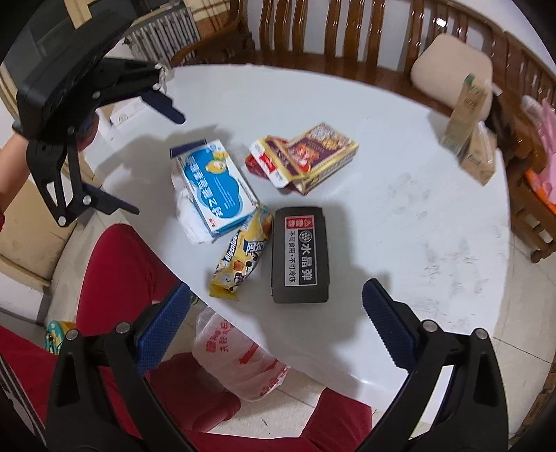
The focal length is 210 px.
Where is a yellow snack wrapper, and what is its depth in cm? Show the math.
Location: (242, 255)
Endpoints: (219, 297), (267, 208)
Apparent size = sqrt((267 - 219)**2 + (297 - 208)**2) = 101 px
Actual size ~ 9.8 cm
Distance = focal length * actual size / apparent size = 210 * 9.8 / 101 = 20.4 cm
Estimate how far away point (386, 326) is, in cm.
8.0
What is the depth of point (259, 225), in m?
0.20
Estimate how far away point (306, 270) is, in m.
0.18
